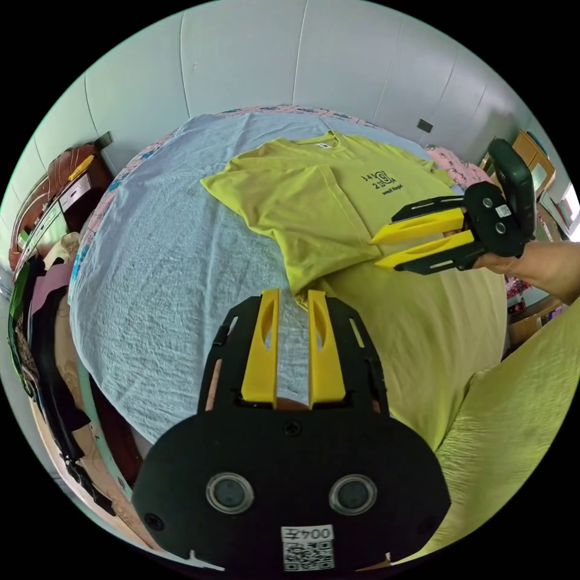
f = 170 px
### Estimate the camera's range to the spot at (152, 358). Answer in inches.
Approximately 7.9 in.

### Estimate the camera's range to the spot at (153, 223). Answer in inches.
Approximately 11.3 in.

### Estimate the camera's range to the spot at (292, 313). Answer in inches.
Approximately 9.7 in.

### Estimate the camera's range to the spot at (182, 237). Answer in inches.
Approximately 10.9 in.

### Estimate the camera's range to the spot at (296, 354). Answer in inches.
Approximately 8.9 in.

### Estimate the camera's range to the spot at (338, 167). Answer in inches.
Approximately 15.7 in.

